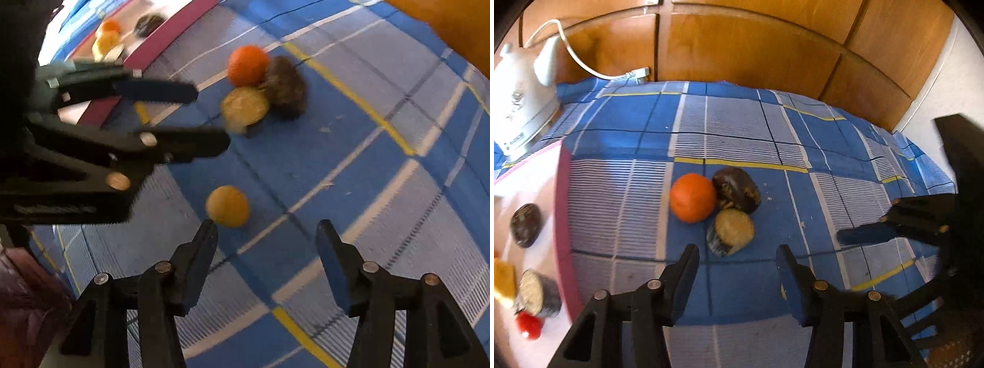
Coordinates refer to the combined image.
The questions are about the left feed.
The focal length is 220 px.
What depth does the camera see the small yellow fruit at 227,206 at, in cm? 12.9 centimeters
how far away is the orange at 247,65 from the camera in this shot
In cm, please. 15.7 centimeters
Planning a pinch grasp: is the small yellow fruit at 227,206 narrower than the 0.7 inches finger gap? Nope
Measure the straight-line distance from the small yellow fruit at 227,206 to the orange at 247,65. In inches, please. 4.1 inches
